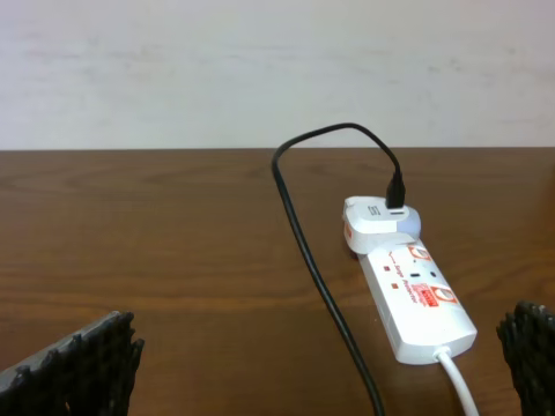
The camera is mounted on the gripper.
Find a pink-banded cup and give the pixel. The camera can't see the pink-banded cup from here.
Is point (340,87) at a shallower depth than point (465,282)? No
Report the depth value at the socket @ (416,294). Maybe 11.8 inches.
depth of point (554,60) 21.9 inches, roughly.
